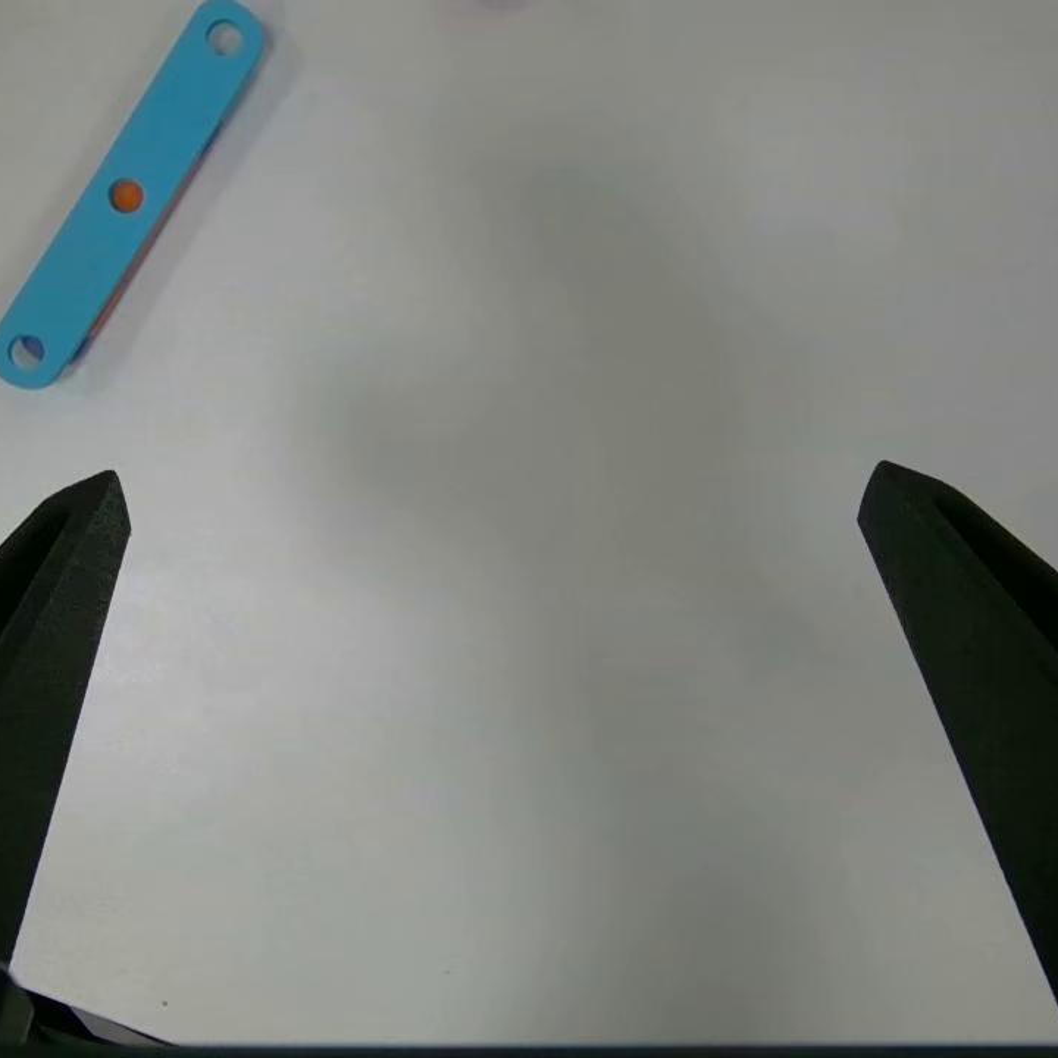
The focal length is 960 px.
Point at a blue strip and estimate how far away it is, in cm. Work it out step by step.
Pixel: (202, 78)
Edges: (94, 175), (162, 218)
Span in the image = sqrt((162 - 94)^2 + (218 - 175)^2) = 80 px
Physical span: about 2.1 cm
Distance = focal length * physical span / span in the image = 960 * 2.1 / 80 = 25.2 cm
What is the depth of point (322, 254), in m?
0.276
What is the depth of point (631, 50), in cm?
28.0
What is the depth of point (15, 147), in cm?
26.5
